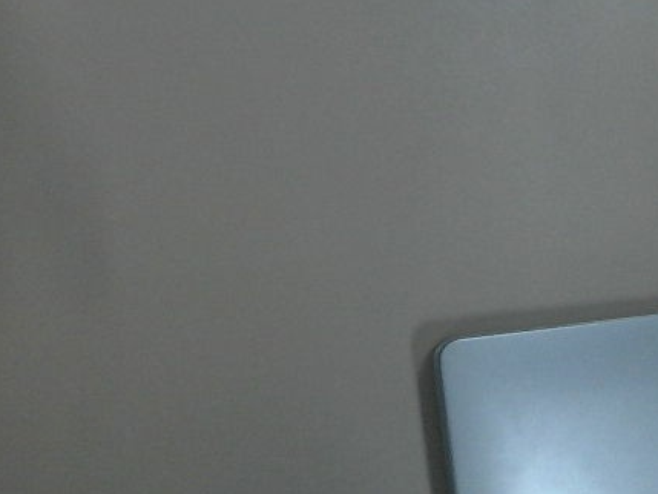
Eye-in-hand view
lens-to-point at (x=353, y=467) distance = 34 centimeters
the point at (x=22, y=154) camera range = 33 centimeters
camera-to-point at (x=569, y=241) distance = 36 centimeters
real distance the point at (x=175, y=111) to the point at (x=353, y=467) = 19 centimeters
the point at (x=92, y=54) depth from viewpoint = 33 centimeters
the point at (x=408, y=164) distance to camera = 35 centimeters
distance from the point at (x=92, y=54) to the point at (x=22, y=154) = 6 centimeters
